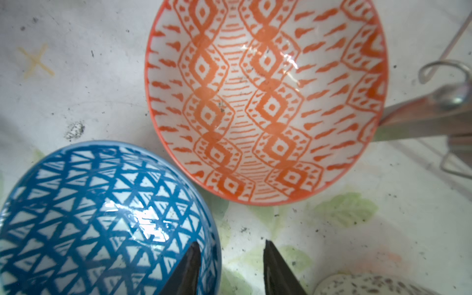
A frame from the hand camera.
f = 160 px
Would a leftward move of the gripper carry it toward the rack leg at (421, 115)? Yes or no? No
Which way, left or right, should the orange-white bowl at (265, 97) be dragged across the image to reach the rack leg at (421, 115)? right
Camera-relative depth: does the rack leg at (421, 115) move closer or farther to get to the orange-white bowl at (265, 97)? farther
